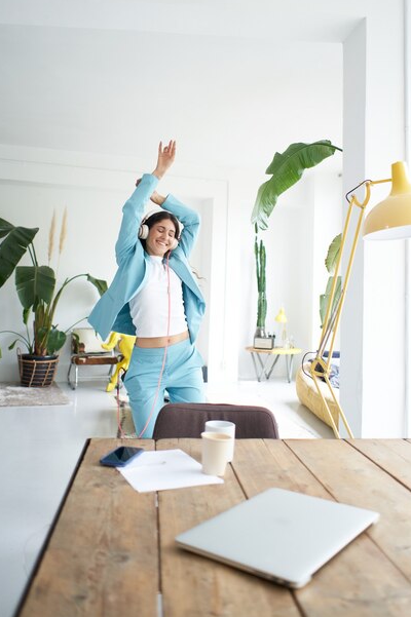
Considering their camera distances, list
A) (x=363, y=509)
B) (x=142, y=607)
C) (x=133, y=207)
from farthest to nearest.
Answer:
(x=133, y=207) > (x=363, y=509) > (x=142, y=607)

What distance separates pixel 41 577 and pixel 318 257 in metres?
6.65

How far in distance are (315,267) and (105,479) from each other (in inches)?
246

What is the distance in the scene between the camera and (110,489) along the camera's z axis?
1019mm

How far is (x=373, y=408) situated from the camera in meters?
2.42

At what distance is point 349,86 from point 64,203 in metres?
4.68

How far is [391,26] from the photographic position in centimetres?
249

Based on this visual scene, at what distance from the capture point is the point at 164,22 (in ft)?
8.52

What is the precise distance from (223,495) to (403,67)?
2.32 meters

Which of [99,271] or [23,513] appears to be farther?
[99,271]

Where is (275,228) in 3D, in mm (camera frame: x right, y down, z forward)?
(1030, -1173, 7439)

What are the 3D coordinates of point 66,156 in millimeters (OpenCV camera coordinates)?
(-1681, -1836, 6147)

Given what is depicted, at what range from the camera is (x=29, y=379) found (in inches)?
231

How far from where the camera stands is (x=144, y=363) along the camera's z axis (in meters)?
2.39

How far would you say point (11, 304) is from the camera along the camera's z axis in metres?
6.40

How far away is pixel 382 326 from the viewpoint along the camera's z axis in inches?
94.9

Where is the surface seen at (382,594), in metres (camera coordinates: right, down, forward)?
(0.23, 0.38, 0.67)

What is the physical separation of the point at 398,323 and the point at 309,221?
195 inches

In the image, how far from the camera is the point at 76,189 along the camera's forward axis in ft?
21.4

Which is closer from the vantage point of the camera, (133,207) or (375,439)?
(375,439)

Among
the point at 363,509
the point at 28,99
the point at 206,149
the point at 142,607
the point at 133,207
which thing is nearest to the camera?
the point at 142,607

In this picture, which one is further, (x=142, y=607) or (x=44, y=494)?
(x=44, y=494)

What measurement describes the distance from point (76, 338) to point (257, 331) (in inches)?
91.8
